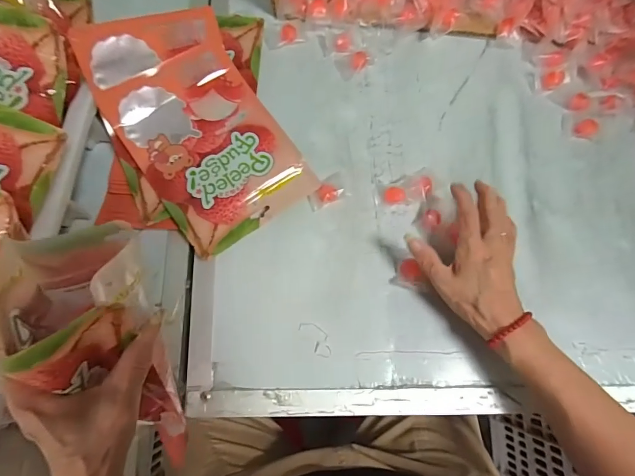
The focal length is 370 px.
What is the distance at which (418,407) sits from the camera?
36.8cm

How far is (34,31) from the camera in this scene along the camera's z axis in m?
0.33

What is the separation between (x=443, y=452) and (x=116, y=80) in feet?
1.87

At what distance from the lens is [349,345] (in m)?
0.39

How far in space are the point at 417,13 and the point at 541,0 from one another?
14.7 cm

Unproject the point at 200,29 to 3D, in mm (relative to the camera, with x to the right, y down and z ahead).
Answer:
(-134, -240, 423)

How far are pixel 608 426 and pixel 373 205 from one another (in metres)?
0.28

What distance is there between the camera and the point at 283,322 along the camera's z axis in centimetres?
39.1

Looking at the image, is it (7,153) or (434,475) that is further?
(434,475)

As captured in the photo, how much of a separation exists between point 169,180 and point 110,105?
4.02 inches

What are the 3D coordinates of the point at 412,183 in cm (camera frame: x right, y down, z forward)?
(10.8, -6.3, 42.7)

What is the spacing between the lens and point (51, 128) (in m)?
0.32

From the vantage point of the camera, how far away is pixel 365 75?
0.48 metres

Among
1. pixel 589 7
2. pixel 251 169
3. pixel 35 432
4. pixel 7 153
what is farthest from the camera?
pixel 589 7

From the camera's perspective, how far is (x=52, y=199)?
1.148 ft

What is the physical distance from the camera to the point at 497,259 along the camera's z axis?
35.8 centimetres

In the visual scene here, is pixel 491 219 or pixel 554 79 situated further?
pixel 554 79

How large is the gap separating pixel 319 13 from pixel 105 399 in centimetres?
48.3

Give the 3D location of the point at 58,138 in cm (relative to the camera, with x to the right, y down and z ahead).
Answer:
(-23.0, -8.9, 32.3)

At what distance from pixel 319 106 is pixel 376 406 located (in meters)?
0.34

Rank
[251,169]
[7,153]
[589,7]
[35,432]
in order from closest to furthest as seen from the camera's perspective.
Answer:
1. [35,432]
2. [7,153]
3. [251,169]
4. [589,7]

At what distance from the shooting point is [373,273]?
406 millimetres

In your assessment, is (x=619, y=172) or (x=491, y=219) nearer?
(x=491, y=219)
